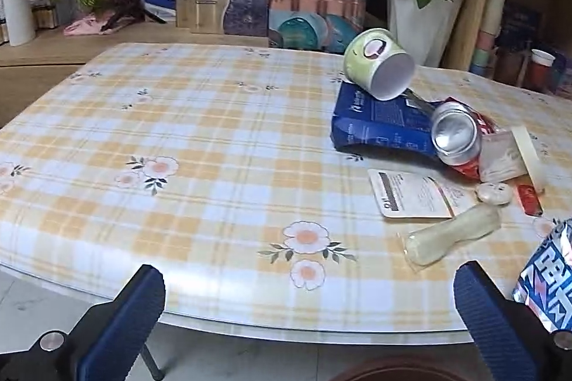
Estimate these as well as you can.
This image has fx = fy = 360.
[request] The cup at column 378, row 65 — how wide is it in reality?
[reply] 93 mm
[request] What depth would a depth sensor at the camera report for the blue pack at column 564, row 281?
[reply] 174 mm
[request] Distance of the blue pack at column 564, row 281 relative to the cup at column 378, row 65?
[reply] 311 mm
